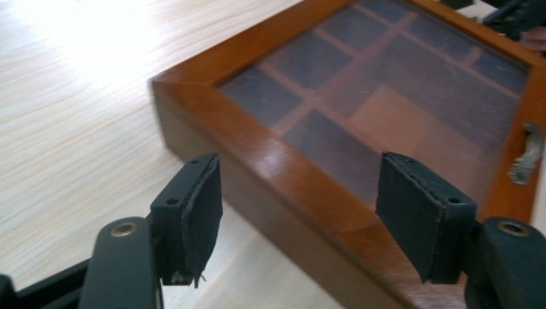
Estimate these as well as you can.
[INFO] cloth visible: N
[INFO] the surface at column 483, row 157 distance from viewpoint: 169 mm
[INFO] the latch seen at column 527, row 155 depth from viewpoint: 164 mm
[INFO] camera range to the surface at column 410, row 62: 216 mm
